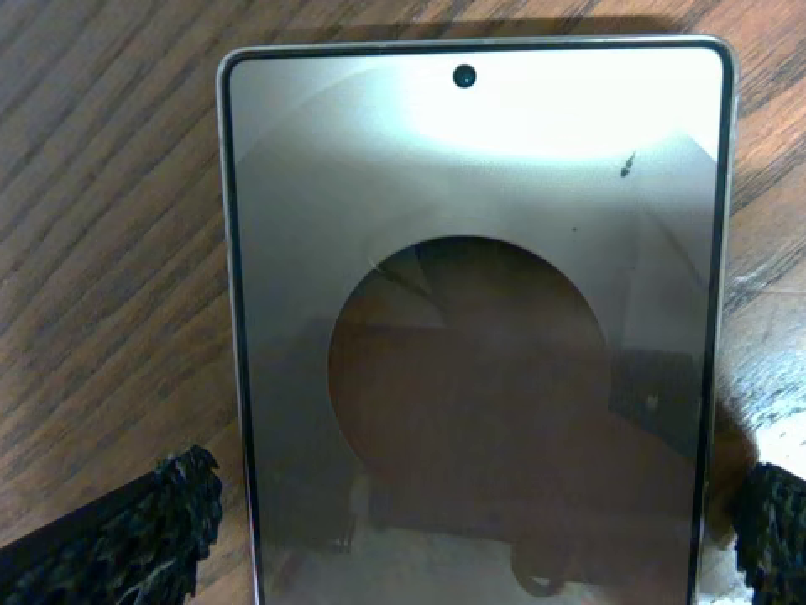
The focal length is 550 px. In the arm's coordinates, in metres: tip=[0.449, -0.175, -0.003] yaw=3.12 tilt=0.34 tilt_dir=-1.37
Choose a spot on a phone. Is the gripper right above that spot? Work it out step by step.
Phone: at (474, 547)
Going straight down, the gripper lands at: (472, 496)
Error right in the picture ≈ 0.000 m
Error up in the picture ≈ -0.008 m
Picture right, in the arm's axes = (cos(yaw), sin(yaw)) = (cos(3.12), sin(3.12)) = (-1.000, 0.022)
Picture up, in the arm's axes = (-sin(yaw), cos(yaw)) = (-0.022, -1.000)
Move = error right · picture right + error up · picture up = 0.000 · (-1.000, 0.022) + (-0.008) · (-0.022, -1.000) = (0.000, 0.008) m
New position = tip + move = (0.449, -0.175) + (0.000, 0.008) = (0.449, -0.167) m
Distance to move = √(0.000² + 0.008²) = 0.008 m
Lined up (within 0.02 m)? 0.008 < 0.02, so yes
